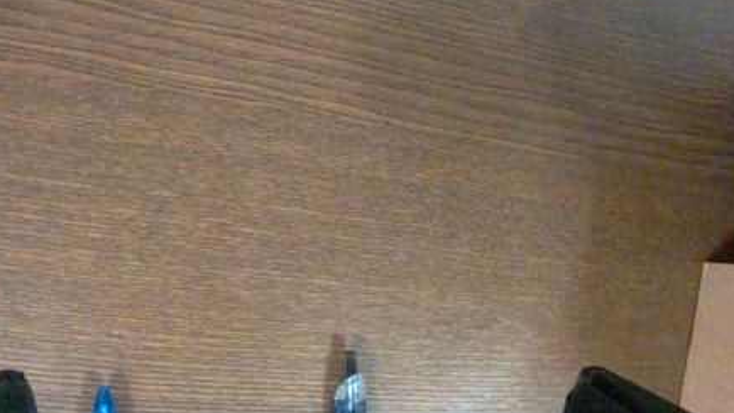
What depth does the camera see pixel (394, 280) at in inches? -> I'd say 10.0 in.
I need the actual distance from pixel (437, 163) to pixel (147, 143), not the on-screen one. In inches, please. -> It's about 5.2 in.
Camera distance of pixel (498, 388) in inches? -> Roughly 10.4 in.
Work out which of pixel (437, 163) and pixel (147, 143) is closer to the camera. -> It's pixel (147, 143).
